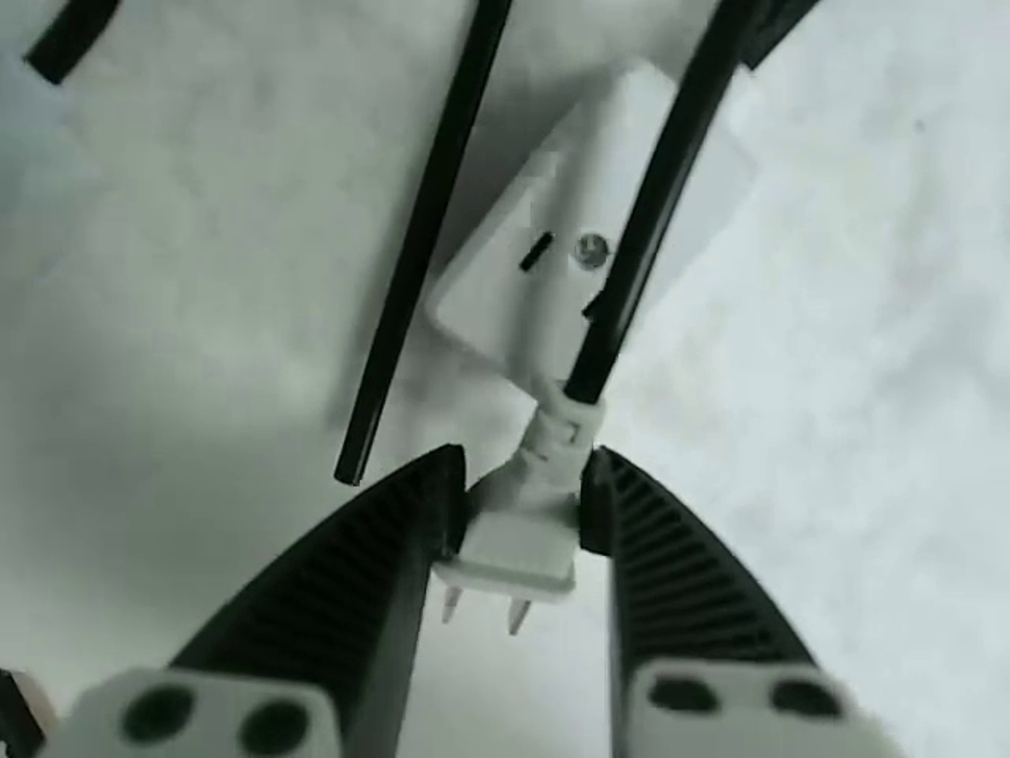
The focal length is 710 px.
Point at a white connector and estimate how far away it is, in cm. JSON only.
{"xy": [521, 544], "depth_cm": 12.0}
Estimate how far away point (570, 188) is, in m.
0.101
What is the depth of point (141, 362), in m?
0.135
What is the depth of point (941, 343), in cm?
13.0
